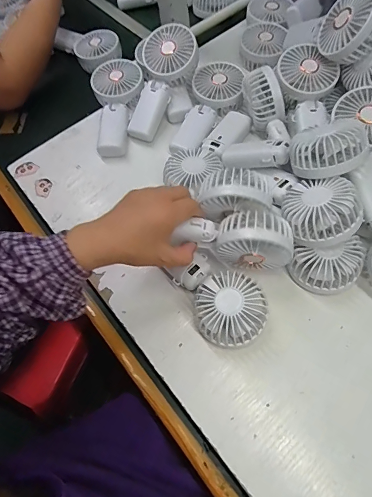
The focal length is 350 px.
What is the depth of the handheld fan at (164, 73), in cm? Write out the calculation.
Edges: (172, 23), (150, 142)
Real span ≈ 19.6 cm
Apparent span = √((172 - 150)² + (142 - 23)²) = 121 px
Depth = focal length × real span / apparent span = 350 × 19.6 / 121 = 56.7 cm
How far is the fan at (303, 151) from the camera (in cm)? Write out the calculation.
Edges: (224, 165), (365, 131)
Real span ≈ 18.5 cm
Apparent span = √((365 - 224)² + (165 - 131)²) = 145 px
Depth = focal length × real span / apparent span = 350 × 18.5 / 145 = 44.7 cm
